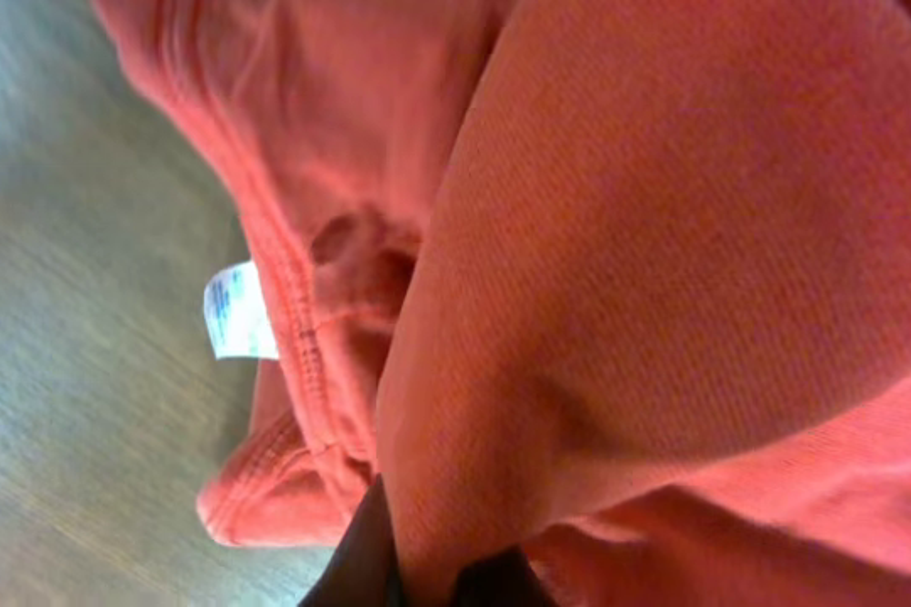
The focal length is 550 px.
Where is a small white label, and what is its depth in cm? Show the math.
Location: (237, 319)
Edge pixels: (224, 269), (247, 356)
Size in the image = √((247 - 224)² + (356 - 269)²) = 90 px
Physical size ≈ 2.8 cm
Distance = focal length · physical size / size in the image = 550 · 2.8 / 90 = 17.1 cm
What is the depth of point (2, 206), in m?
0.17
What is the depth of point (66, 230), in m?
0.17
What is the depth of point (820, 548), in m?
0.18
